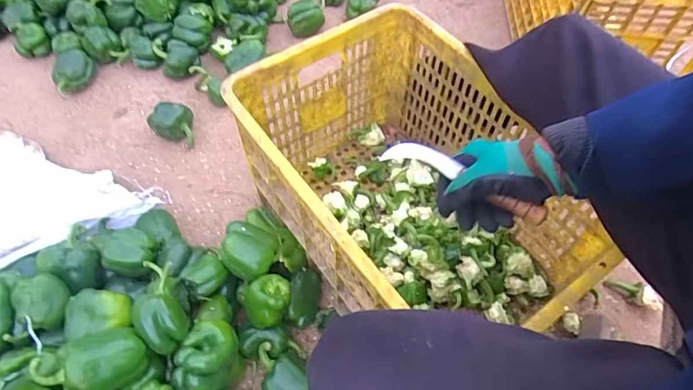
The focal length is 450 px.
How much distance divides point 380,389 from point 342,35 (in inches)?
20.80

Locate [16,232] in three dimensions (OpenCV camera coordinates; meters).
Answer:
(-0.539, 0.061, 0.731)

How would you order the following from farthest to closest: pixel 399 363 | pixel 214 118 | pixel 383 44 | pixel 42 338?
pixel 214 118, pixel 383 44, pixel 42 338, pixel 399 363

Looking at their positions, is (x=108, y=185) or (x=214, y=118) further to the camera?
(x=214, y=118)

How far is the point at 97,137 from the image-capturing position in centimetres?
91.5

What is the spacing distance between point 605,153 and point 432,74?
397 millimetres

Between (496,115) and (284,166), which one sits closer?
(284,166)

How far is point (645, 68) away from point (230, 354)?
1.945 ft

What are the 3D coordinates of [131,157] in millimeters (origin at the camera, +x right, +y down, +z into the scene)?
(-432, -75, 900)

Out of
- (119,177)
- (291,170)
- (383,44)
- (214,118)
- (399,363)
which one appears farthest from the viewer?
(214,118)

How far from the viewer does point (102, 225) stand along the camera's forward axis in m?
0.75

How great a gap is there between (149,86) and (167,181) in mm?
269

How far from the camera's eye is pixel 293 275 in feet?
2.21

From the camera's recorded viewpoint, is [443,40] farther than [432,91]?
No

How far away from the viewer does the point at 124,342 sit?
525 mm

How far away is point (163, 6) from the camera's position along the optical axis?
104.2cm

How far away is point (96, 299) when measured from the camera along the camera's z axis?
0.59 meters

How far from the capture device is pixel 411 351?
340 millimetres

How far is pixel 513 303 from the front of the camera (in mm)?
725

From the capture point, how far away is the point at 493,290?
723 mm

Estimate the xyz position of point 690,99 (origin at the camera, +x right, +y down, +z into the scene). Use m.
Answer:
(0.283, -0.079, 0.369)

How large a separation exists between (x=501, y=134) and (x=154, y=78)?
772 mm

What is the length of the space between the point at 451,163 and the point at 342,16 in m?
0.77
